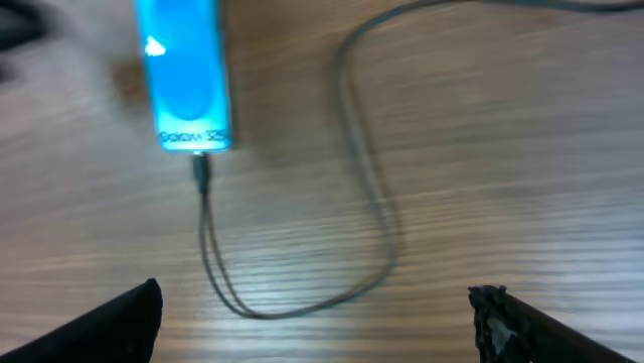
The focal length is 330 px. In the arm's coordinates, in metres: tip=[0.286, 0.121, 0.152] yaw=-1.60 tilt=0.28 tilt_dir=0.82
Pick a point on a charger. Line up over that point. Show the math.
Charger: at (374, 206)
Where the gripper would land: (365, 175)
Offset right in the image ≈ 0.009 m
Offset up in the image ≈ -0.024 m
Image right, in the arm's axes = (cos(yaw), sin(yaw)) = (cos(-1.60), sin(-1.60)) = (-0.029, -1.000)
Image up, in the arm's axes = (-sin(yaw), cos(yaw)) = (1.000, -0.029)
Move = offset right * image right + offset up * image up = 0.009 * (-0.029, -1.000) + (-0.024) * (1.000, -0.029) = (-0.024, -0.008) m
Goal = tip + move = (0.286, 0.121) + (-0.024, -0.008) = (0.262, 0.113) m
Length of the move = sqrt((-0.024)^2 + (-0.008)^2) = 0.025 m
Lined up already (within 0.02 m)? 0.025 >= 0.02, so no
